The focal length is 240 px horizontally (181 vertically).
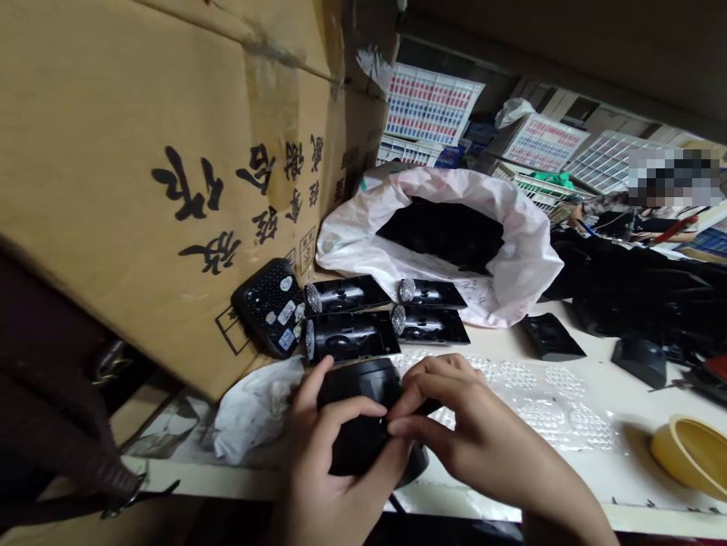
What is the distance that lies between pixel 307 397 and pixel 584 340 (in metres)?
0.531

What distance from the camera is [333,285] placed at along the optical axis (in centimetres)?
38.3

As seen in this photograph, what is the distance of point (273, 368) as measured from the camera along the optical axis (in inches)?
10.84

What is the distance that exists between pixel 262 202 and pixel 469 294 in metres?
0.409

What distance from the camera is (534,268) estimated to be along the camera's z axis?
0.361 m

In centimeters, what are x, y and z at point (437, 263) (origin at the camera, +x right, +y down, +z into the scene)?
(17.9, -3.1, 54.8)

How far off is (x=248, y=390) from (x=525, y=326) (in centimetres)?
42.7

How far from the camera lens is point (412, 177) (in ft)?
1.040

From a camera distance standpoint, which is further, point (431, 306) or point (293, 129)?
point (431, 306)

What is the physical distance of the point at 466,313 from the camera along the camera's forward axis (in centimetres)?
42.2

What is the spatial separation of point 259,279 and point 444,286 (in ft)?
1.095

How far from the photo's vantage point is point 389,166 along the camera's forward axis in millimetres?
437

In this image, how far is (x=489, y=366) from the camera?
0.339 meters

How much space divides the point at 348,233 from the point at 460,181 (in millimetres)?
189

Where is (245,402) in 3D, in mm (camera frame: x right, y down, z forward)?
(-109, 162, 246)

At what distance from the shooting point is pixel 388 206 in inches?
13.82

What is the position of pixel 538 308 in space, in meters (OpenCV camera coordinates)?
(0.400, 0.108, 0.498)

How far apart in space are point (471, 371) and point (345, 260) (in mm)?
285

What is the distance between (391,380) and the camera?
8.98 inches
